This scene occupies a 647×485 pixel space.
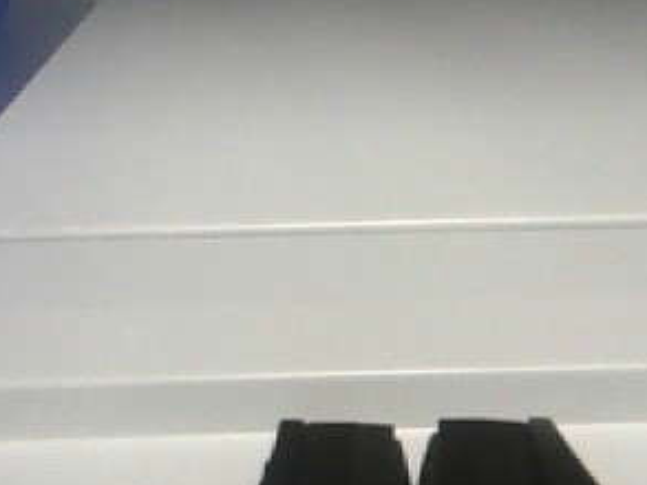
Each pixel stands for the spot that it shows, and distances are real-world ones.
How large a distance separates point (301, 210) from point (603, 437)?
88 millimetres

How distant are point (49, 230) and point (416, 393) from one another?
8.8 cm

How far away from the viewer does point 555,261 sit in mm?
200

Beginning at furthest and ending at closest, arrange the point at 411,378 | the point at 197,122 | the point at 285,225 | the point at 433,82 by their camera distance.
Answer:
the point at 433,82
the point at 197,122
the point at 285,225
the point at 411,378

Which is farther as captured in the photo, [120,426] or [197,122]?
[197,122]

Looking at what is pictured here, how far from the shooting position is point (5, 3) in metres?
0.36

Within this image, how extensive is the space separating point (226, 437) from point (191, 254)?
0.173ft

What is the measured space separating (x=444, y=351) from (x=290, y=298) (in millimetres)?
33

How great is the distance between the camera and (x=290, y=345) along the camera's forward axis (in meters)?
0.18

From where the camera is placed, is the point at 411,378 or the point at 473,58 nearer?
the point at 411,378

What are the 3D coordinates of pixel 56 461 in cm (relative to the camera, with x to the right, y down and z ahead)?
(-4.0, 3.3, 17.0)

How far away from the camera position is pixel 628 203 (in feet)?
0.72

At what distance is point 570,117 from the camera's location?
265mm

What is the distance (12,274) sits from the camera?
0.20m

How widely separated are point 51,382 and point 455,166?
0.10 m

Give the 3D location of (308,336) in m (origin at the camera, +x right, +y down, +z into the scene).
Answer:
(-0.002, 0.016, 0.181)

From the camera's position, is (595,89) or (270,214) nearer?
(270,214)

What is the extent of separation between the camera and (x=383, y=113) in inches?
10.83

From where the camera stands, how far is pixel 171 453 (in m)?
0.16

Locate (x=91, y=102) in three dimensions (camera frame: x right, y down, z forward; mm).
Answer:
(-59, -36, 285)

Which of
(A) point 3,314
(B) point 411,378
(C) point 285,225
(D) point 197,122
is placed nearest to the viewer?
(B) point 411,378

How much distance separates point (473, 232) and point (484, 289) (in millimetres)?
24

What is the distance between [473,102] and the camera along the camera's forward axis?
28.0 cm
